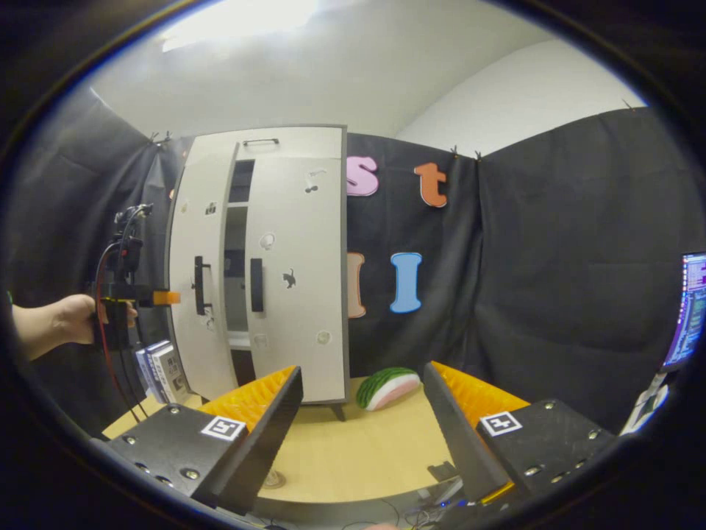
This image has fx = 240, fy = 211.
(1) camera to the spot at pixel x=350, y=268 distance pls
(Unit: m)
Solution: About 1.035 meters
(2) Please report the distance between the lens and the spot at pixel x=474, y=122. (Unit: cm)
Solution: About 125.8 centimeters
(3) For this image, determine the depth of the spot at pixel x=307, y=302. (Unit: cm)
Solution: About 62.5 centimeters
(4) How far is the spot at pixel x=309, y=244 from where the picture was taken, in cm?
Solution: About 63.5 centimeters
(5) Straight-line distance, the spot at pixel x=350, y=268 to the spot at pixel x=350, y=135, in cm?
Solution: About 80.2 centimeters
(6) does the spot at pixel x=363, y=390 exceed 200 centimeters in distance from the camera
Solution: Nope
